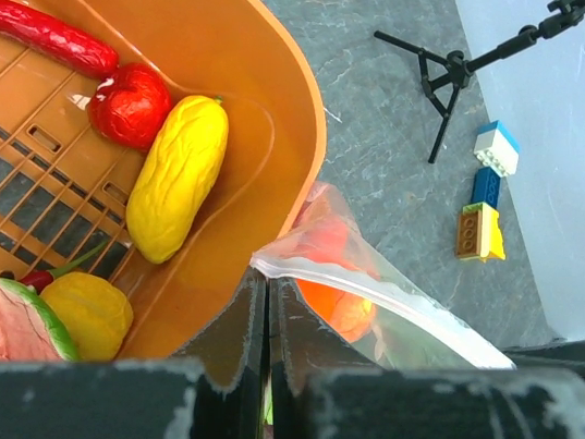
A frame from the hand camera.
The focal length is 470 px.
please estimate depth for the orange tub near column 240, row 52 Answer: The distance between the lens and the orange tub near column 240, row 52 is 301 millimetres.
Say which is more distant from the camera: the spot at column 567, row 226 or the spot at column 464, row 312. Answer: Measured from the camera, the farther of the spot at column 567, row 226 and the spot at column 464, row 312 is the spot at column 567, row 226.
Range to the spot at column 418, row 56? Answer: The spot at column 418, row 56 sits 628 millimetres from the camera.
